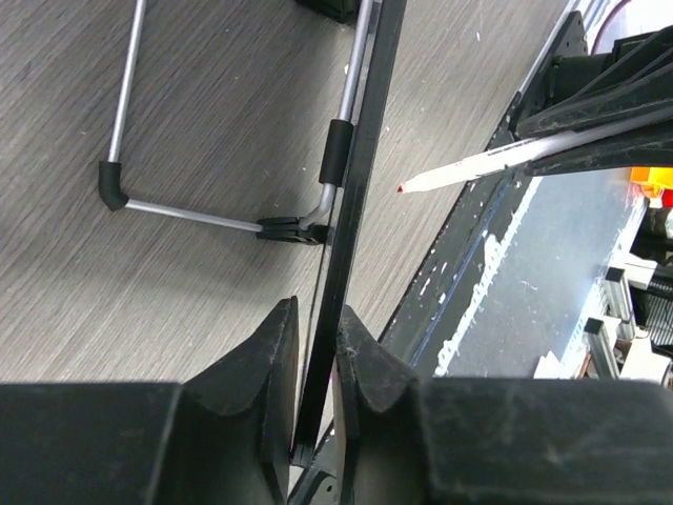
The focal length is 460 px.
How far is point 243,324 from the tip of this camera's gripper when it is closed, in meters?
0.175

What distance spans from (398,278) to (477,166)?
23.3cm

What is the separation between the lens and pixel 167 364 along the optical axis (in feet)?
0.907

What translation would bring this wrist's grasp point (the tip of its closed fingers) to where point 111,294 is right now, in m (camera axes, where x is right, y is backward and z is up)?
(-0.116, -0.096, -0.004)

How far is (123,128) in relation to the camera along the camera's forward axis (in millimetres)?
235

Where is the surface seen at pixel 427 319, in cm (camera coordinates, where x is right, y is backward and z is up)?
(9.3, -47.1, -6.9)

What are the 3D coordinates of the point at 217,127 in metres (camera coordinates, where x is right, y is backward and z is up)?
(-0.072, -0.272, 0.075)

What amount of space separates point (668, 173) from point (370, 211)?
77.6 centimetres

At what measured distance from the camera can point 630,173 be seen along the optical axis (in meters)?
0.869

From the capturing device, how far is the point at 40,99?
0.679 feet

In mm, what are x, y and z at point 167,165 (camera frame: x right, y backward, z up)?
(-96, -255, 49)

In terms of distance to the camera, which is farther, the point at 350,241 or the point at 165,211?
the point at 165,211

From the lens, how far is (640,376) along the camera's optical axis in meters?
1.025

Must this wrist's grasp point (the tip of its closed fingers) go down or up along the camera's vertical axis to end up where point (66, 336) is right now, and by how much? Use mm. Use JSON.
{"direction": "down", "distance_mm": 25}

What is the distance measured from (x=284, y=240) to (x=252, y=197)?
0.038 m

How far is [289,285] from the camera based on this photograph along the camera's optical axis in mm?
334

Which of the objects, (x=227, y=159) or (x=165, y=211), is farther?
(x=227, y=159)

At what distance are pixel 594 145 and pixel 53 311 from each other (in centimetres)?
26.5

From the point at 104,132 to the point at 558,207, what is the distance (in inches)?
24.20

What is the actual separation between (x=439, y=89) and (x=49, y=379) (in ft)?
1.235

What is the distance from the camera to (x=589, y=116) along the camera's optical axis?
0.184 meters

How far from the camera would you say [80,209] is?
227 millimetres

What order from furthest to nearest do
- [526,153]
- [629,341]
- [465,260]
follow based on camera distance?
1. [629,341]
2. [465,260]
3. [526,153]

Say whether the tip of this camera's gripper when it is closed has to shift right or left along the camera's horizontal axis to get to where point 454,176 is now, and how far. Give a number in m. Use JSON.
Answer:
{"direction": "right", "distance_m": 0.061}

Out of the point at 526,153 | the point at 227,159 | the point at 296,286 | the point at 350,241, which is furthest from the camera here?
the point at 296,286

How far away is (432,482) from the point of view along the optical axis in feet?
0.103

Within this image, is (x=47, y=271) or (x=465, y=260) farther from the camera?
(x=465, y=260)
